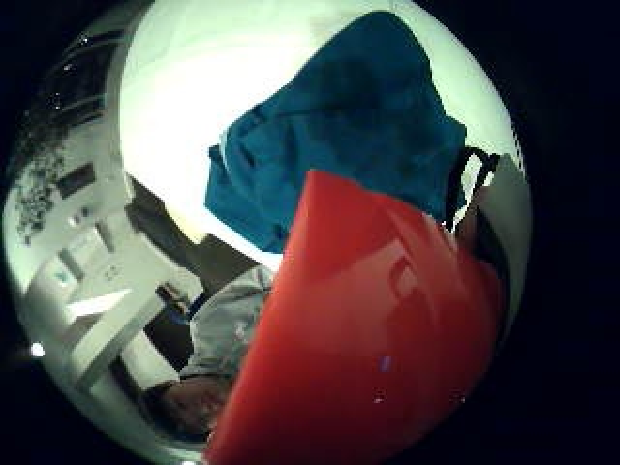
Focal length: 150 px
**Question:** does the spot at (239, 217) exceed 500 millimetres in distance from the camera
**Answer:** No.

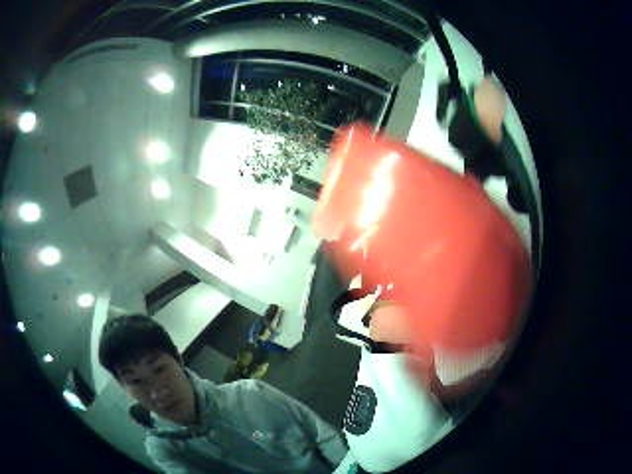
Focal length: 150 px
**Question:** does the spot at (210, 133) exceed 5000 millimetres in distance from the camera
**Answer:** No.

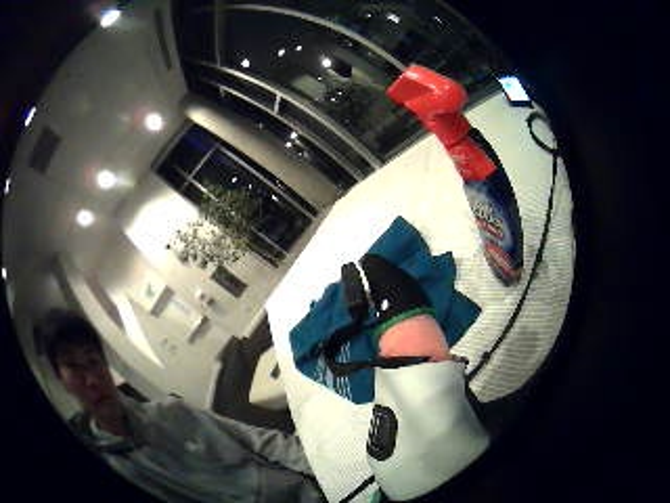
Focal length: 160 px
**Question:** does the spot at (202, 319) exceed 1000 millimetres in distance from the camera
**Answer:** Yes.

